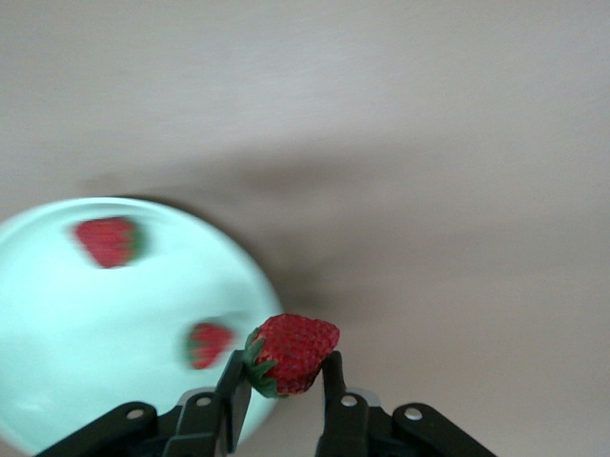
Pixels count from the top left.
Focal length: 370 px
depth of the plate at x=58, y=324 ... 24 cm
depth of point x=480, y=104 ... 24 cm
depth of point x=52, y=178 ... 23 cm
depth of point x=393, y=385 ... 29 cm
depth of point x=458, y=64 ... 23 cm
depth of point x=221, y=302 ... 25 cm
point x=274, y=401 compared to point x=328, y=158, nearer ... point x=328, y=158
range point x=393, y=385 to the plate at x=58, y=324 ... 24 cm
